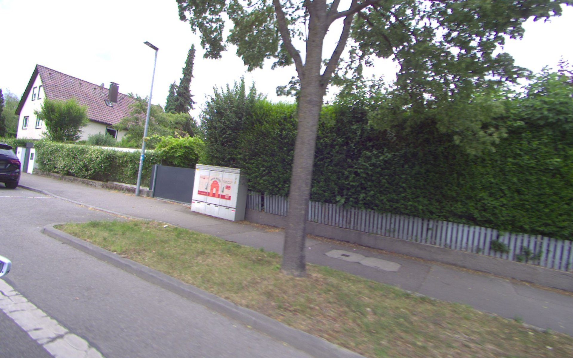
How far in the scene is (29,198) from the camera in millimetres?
9523

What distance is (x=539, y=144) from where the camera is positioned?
5936mm

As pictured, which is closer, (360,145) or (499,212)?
(499,212)

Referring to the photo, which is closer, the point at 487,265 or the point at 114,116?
the point at 487,265

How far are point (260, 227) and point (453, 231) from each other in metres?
5.04

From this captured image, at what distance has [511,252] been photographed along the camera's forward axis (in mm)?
6188

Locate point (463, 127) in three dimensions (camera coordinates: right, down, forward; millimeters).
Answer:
(3245, -1051, 5422)

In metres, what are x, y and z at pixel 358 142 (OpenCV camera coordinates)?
(1.90, -1.16, 7.90)

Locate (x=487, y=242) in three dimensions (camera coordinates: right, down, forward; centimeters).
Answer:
(457, 122, 674)

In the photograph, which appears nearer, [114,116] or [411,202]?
[411,202]

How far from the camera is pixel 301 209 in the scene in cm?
410

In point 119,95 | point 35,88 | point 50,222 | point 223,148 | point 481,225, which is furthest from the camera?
point 119,95

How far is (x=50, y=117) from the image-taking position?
21.6 m

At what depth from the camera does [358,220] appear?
8315 millimetres

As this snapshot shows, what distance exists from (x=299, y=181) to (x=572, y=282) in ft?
19.2

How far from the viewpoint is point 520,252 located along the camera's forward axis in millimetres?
6164

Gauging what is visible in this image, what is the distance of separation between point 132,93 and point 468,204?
605 inches

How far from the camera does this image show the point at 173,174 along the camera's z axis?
1206 cm

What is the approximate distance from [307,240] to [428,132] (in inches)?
155

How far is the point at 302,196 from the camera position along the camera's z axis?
4114mm

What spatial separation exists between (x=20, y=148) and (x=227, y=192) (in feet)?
54.4

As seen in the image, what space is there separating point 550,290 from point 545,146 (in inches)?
107

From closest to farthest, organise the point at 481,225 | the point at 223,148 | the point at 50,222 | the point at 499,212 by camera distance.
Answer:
the point at 499,212, the point at 50,222, the point at 481,225, the point at 223,148
